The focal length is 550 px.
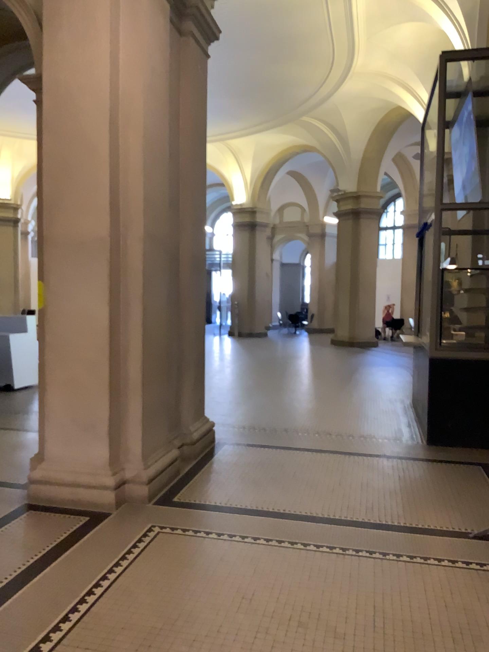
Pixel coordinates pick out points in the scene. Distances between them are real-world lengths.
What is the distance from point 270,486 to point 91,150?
9.56ft

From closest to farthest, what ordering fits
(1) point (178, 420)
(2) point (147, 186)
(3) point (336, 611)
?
(3) point (336, 611)
(2) point (147, 186)
(1) point (178, 420)

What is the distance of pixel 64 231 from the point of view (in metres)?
4.04

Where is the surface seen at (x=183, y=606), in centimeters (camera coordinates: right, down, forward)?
(-30, 143, 273)

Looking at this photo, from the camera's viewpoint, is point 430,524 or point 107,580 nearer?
point 107,580

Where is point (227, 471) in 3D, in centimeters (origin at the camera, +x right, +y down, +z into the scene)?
(-14, 131, 471)

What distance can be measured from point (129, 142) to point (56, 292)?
1253 mm

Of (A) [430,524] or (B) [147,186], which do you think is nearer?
(A) [430,524]

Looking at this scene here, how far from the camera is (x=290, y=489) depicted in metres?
4.35

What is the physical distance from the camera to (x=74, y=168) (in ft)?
13.1

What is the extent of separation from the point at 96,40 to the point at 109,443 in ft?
9.73

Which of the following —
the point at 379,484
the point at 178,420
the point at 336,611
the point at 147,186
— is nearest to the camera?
the point at 336,611

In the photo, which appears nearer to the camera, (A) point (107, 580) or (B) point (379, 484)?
(A) point (107, 580)

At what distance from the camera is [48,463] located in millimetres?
4109

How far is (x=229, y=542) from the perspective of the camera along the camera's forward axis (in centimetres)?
344

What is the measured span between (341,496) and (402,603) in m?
1.45

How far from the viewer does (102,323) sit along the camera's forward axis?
13.1ft

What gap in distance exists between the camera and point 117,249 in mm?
4094

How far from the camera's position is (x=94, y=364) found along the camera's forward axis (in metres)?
4.03

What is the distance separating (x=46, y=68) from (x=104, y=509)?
3264mm

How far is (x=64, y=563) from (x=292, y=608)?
1356 millimetres

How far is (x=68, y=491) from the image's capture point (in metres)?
4.03

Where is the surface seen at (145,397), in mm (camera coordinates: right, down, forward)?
(-805, 642, 4477)
